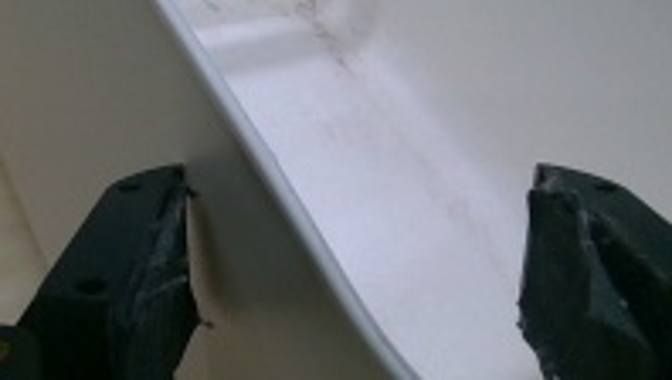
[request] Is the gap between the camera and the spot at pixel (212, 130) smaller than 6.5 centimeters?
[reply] no
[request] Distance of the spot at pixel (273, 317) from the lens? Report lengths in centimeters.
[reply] 9.0 centimeters
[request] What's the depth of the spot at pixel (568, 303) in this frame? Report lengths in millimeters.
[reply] 94 millimeters
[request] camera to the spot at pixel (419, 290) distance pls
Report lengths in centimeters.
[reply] 26.2 centimeters
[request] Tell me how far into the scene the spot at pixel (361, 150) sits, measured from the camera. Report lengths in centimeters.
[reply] 29.6 centimeters
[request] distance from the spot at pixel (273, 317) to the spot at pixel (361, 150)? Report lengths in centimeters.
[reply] 20.9 centimeters
